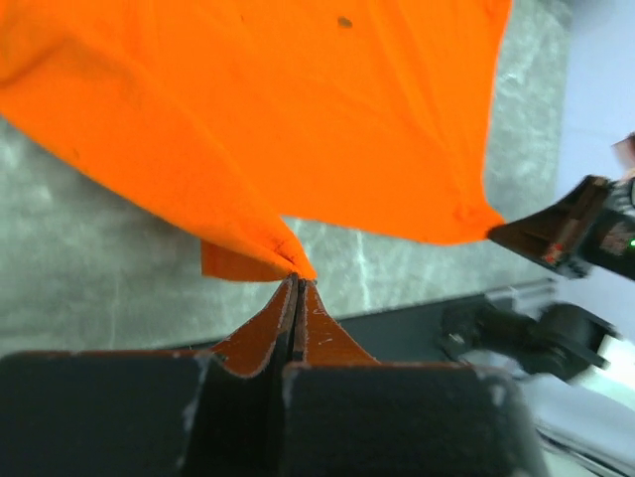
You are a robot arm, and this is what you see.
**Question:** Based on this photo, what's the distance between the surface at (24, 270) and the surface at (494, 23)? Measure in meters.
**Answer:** Around 0.582 m.

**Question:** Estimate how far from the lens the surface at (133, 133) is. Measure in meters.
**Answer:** 0.233 m from the camera.

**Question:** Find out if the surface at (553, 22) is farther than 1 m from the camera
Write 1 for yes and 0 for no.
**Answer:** 0

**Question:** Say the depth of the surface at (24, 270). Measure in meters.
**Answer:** About 0.219 m from the camera.

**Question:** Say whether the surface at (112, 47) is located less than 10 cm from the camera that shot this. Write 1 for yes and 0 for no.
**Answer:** 0

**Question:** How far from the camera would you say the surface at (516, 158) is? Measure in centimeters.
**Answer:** 60.1 cm, roughly.

